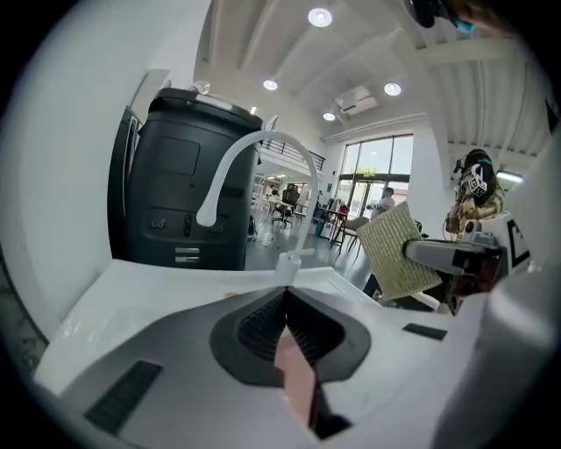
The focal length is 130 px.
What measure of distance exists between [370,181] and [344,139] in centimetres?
221.0

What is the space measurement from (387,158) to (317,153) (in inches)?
112.93

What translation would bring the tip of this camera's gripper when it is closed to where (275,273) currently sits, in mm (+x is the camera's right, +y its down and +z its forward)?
(-25, 68, 203)

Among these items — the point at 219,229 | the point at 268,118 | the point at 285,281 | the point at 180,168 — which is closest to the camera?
the point at 285,281

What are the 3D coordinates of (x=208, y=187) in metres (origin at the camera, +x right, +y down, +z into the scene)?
(-0.283, -0.139, 0.456)

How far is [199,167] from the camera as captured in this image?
0.42 meters

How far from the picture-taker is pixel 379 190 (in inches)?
154.92

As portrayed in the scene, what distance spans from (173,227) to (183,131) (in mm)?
356

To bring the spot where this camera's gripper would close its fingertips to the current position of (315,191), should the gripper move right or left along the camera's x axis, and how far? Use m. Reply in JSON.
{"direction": "right", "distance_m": 0.062}

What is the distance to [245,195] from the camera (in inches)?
22.37

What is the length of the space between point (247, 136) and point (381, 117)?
5479mm

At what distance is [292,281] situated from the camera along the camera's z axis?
30.2 centimetres

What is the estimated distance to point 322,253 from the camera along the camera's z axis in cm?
234.0

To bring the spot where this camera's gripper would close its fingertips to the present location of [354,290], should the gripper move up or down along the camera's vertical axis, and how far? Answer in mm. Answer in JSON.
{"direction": "down", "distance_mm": 167}

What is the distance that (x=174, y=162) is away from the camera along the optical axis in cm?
36.9

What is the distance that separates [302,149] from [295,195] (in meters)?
3.17

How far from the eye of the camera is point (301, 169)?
18.656 feet

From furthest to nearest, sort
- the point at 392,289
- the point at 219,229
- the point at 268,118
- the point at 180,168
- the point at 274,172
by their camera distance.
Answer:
the point at 274,172 > the point at 268,118 > the point at 219,229 > the point at 180,168 > the point at 392,289

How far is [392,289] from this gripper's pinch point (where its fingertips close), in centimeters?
15.4

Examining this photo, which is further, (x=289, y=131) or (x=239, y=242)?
(x=289, y=131)

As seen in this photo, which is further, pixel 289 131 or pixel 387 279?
pixel 289 131

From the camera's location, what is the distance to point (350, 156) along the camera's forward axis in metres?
4.93

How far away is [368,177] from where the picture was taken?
4196 millimetres

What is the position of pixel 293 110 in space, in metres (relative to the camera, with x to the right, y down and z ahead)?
(0.413, -4.529, 4.320)

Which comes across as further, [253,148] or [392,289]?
[253,148]

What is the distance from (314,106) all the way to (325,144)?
5.748ft

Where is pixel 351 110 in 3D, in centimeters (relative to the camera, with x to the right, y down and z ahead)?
(241.8, -403.5, 352.8)
